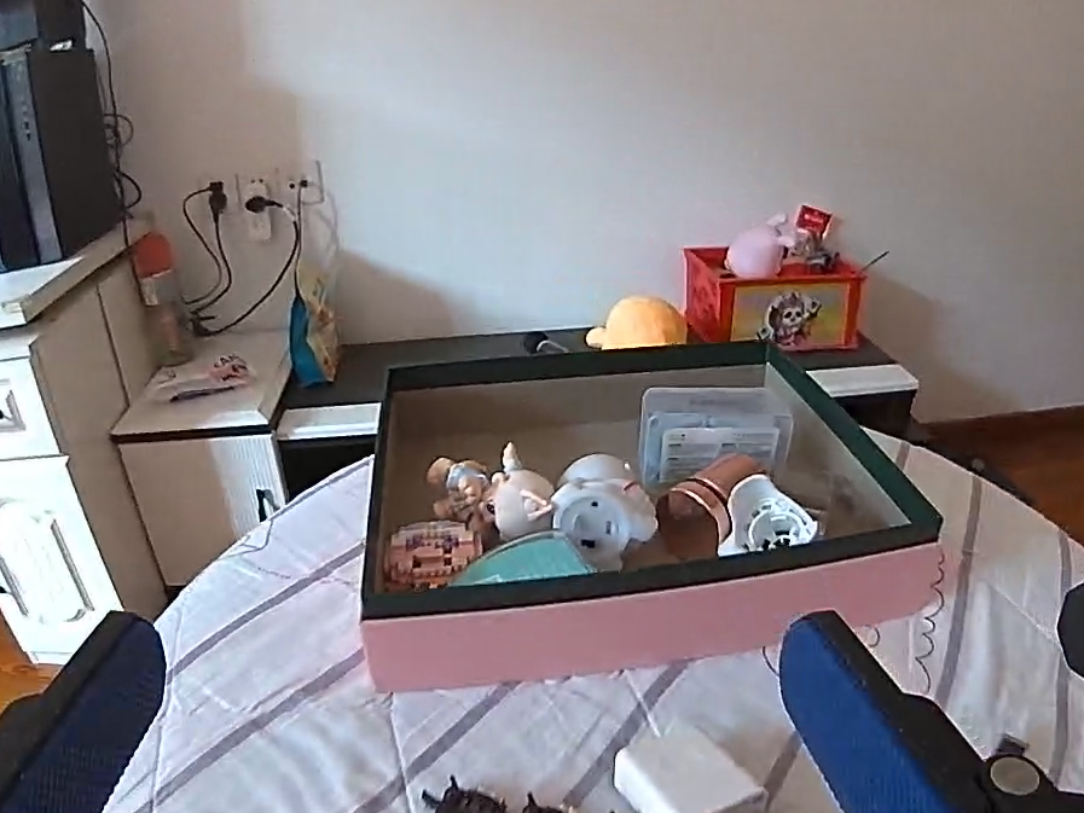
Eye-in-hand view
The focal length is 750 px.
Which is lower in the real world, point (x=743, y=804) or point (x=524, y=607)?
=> point (x=743, y=804)
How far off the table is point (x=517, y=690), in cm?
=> 0.0 centimetres
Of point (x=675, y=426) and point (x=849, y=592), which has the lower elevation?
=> point (x=849, y=592)
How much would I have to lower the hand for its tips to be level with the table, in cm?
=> 17.2 centimetres
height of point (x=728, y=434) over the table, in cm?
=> 4.7 centimetres
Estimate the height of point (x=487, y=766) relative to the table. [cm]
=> 0.0 centimetres
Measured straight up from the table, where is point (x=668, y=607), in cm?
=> 3.3 centimetres
